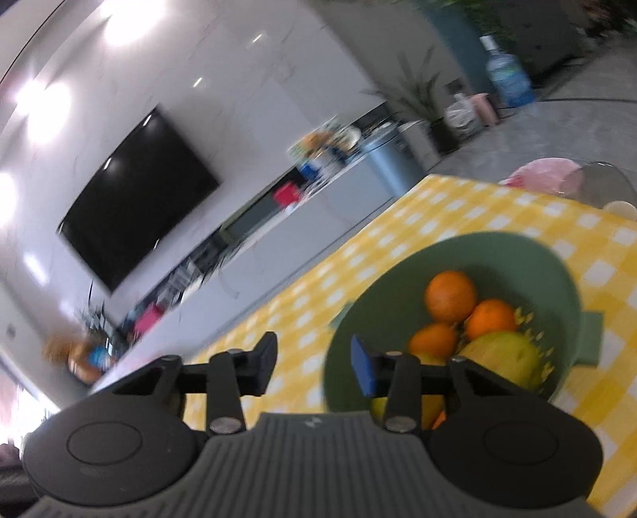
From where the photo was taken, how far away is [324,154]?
171.6 centimetres

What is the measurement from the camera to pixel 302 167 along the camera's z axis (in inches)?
71.21

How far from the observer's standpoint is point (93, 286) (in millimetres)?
1847

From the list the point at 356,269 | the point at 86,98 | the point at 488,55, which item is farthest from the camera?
the point at 488,55

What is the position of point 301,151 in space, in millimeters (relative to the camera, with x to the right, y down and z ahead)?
(-76, -731, 1773)

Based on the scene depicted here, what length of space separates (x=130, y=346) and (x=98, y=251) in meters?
0.757

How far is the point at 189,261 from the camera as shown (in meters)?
1.893

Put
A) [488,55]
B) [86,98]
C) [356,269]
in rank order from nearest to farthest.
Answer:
[356,269] → [86,98] → [488,55]

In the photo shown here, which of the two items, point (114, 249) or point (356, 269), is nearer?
point (356, 269)

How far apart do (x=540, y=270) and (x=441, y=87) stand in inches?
87.58

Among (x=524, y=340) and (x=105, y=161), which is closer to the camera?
(x=524, y=340)

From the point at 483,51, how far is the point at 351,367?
2.681 metres

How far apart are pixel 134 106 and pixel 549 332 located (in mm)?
2202

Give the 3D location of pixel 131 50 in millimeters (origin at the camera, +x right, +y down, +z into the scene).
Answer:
(-1241, -1484, 1325)

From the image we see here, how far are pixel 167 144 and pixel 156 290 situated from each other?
103.2cm

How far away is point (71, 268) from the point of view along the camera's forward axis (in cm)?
175.8

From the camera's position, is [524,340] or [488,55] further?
[488,55]

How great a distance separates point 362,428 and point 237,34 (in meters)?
2.134

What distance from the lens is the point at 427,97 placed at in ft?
5.231

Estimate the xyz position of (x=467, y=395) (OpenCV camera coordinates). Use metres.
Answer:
(0.040, 0.033, 0.065)

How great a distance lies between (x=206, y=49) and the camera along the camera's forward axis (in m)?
1.446

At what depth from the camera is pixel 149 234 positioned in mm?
1748

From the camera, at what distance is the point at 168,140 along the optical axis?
156.6cm
